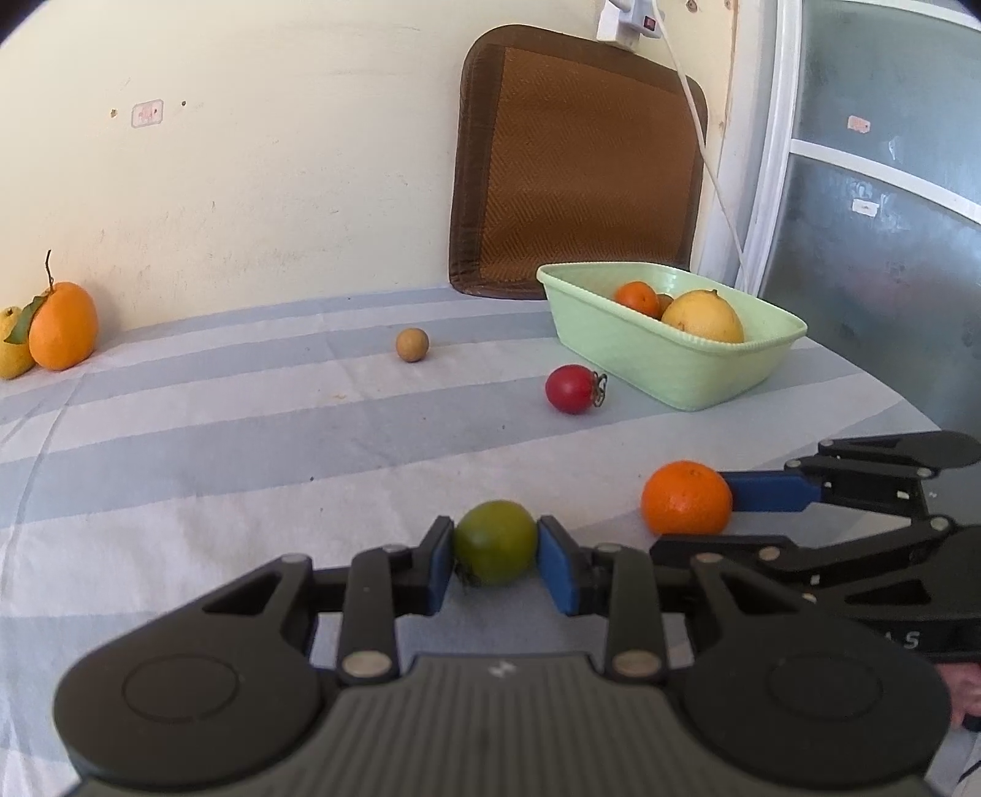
(1) If the red tomato at (574, 388) were picked up and set down right beside the small orange fruit at (686, 499), would it have moved mostly toward the camera or away from the camera?
Solution: toward the camera
(2) Would the small orange fruit at (686, 499) sit on the right once the photo is rotated through 180 degrees?
Solution: no
(3) On the horizontal interval spanning the centers of the green fruit at (495, 541) and the small orange fruit at (686, 499), which end, left or right, is the green fruit at (495, 541) at?
Solution: left
